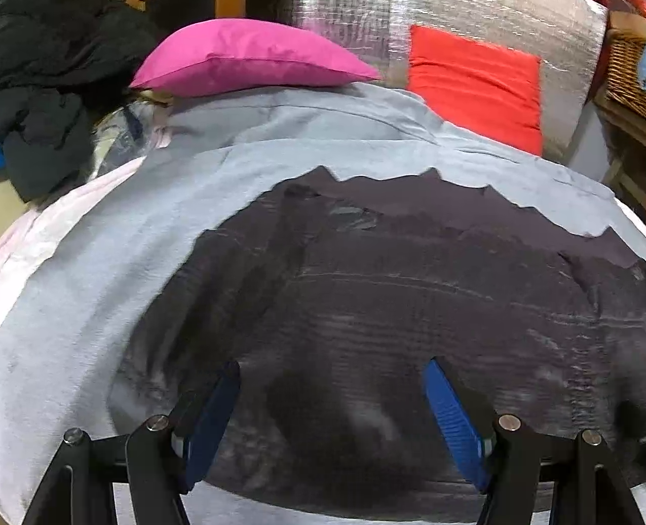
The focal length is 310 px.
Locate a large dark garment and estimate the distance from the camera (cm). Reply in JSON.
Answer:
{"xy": [408, 327], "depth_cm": 16.7}

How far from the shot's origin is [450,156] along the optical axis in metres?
0.49

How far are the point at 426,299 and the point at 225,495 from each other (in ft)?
0.56

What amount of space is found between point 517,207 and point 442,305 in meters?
0.21

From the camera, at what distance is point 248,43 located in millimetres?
391

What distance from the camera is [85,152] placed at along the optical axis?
0.36m

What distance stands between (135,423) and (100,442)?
74 mm

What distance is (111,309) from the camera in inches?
8.93

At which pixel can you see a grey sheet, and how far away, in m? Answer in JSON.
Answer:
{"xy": [79, 286], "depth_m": 0.245}

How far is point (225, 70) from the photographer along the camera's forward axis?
1.346 ft

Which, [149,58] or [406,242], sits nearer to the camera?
[406,242]

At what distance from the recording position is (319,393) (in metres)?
0.14

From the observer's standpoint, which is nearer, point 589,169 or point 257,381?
point 257,381

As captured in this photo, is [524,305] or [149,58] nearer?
[524,305]

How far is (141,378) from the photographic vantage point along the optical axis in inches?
5.21

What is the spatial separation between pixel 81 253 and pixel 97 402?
0.651ft

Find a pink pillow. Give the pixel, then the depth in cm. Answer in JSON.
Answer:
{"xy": [251, 58], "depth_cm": 40.2}

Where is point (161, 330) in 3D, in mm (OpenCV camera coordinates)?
(-89, 36, 152)

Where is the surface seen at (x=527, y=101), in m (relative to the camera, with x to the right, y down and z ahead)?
(0.550, -0.451, 0.630)

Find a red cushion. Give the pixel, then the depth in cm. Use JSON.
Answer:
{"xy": [474, 78], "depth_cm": 65.3}

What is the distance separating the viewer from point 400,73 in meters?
0.81
